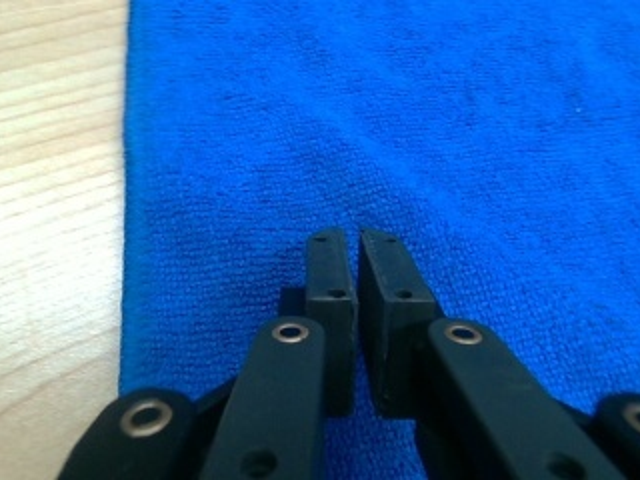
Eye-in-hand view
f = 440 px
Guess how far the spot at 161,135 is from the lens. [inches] 5.8 in
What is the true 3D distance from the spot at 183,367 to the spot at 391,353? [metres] 0.059 m
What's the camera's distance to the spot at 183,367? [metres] 0.110 m
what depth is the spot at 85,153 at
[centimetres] 15.1 cm
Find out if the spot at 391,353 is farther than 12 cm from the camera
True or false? false
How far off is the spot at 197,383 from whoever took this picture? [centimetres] 10.9 cm
